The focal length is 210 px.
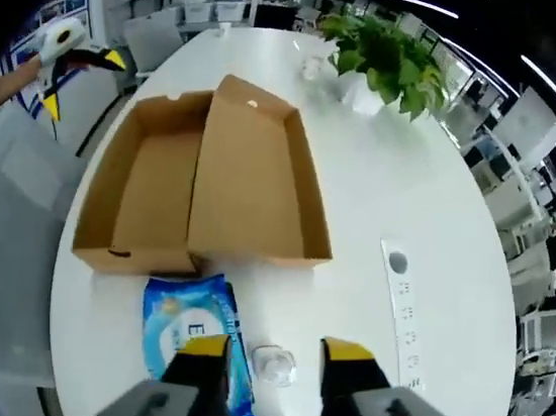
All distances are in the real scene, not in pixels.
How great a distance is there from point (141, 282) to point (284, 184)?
0.823 feet

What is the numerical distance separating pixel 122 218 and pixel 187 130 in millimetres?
211

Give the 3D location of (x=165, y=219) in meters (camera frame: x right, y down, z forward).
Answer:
(-0.165, 0.013, 0.281)

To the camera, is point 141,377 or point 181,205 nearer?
point 141,377

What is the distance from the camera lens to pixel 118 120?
396 millimetres

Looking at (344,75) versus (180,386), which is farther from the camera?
(344,75)

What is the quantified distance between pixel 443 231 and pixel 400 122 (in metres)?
0.408

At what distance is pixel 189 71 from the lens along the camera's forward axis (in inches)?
21.96

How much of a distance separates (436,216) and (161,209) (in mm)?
552

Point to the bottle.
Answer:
[273,365]

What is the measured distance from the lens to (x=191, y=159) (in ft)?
1.136

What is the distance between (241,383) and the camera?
6.39 inches

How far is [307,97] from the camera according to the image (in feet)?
1.746

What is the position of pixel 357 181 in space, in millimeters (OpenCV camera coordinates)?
(152, -55, 390)

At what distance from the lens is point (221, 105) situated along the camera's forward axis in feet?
1.014

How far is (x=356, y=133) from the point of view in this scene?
0.479 meters

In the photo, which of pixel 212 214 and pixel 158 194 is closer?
pixel 212 214

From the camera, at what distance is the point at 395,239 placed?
0.336 m
